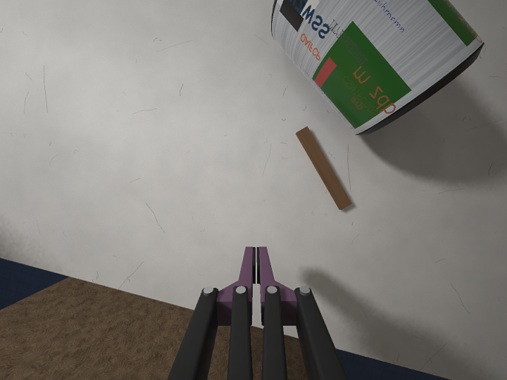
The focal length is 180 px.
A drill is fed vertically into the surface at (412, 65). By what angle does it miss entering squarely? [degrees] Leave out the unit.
26
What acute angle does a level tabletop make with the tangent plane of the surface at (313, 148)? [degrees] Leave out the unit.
0
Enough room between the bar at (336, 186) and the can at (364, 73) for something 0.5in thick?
yes
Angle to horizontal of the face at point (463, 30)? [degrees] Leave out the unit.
15
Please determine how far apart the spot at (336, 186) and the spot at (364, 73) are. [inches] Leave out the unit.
3.4
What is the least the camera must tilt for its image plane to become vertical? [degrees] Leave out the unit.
89
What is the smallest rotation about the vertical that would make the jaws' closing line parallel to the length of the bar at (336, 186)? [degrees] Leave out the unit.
60
